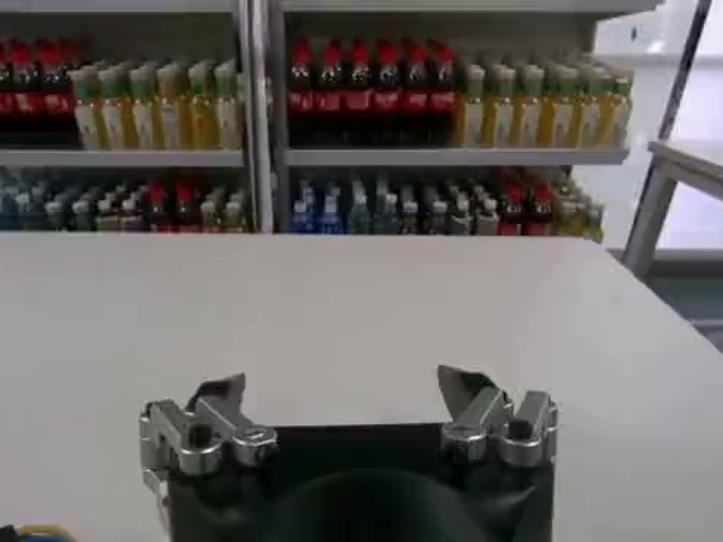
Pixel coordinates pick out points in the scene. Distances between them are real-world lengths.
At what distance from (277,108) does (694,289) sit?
1.971m

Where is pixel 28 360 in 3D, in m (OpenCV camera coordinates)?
(-0.266, 0.071, 0.370)

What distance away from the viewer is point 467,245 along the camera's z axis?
1.958 feet

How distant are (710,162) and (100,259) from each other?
1105 millimetres

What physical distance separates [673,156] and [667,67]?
0.724 metres

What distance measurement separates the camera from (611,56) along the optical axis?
1.541m

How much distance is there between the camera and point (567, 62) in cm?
132.4

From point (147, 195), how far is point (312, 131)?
1.680 feet

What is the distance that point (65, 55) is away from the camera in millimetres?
1206

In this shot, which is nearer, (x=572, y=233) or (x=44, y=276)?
(x=44, y=276)

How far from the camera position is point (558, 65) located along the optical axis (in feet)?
4.270

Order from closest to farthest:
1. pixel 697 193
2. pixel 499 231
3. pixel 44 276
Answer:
pixel 44 276 < pixel 499 231 < pixel 697 193

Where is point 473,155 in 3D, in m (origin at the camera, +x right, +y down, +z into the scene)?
(0.282, -0.294, 1.267)

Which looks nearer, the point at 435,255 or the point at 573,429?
the point at 573,429

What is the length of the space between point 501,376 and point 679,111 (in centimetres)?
197.9

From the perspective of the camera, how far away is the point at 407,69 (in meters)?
1.223

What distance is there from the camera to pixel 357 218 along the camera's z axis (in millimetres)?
1333

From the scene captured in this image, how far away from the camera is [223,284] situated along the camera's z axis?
49.0cm

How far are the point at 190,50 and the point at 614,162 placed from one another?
4.008 ft

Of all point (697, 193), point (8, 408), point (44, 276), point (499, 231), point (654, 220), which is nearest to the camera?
point (8, 408)

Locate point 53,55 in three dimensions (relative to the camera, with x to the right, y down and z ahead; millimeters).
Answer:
(-769, -538, 1172)

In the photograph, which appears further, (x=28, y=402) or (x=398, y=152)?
(x=398, y=152)

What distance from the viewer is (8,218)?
1282 mm
